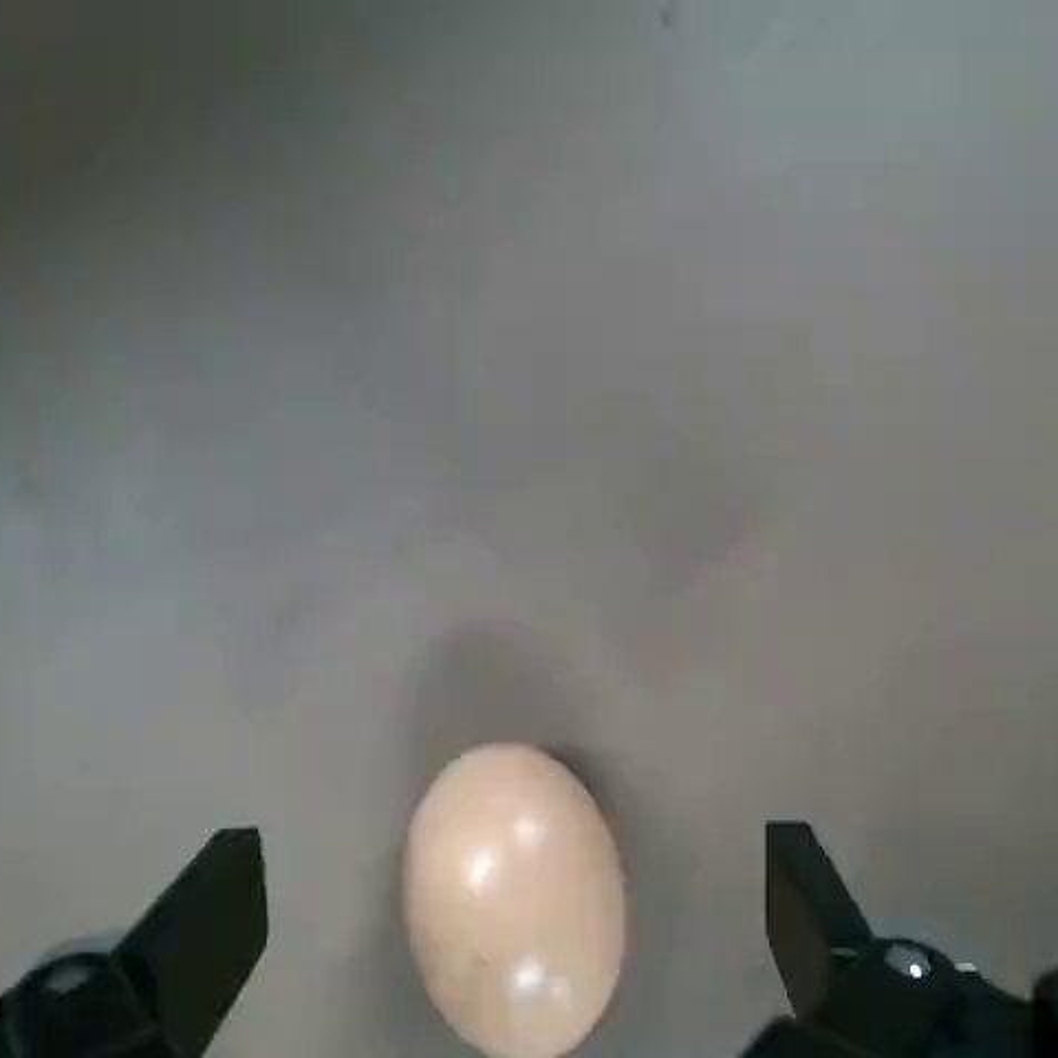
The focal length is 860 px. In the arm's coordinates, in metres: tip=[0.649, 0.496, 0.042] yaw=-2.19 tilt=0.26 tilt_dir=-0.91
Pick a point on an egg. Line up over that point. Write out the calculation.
Egg: pixel (510, 871)
Where the gripper would land: (522, 831)
Gap right in the image ≈ -0.002 m
Gap up in the image ≈ -0.005 m
Image right, in the arm's axes = (cos(yaw), sin(yaw)) = (cos(-2.19), sin(-2.19)) = (-0.580, -0.814)
Image up, in the arm's axes = (-sin(yaw), cos(yaw)) = (0.814, -0.580)
Move = gap right × image right + gap up × image up = -0.002 × (-0.580, -0.814) + (-0.005) × (0.814, -0.580) = (-0.003, 0.005) m
New position = tip + move = (0.649, 0.496) + (-0.003, 0.005) = (0.646, 0.501) m
Distance to move = √((-0.003)² + 0.005²) = 0.006 m
Lined up already (within 0.02 m)? 0.006 < 0.02, so yes
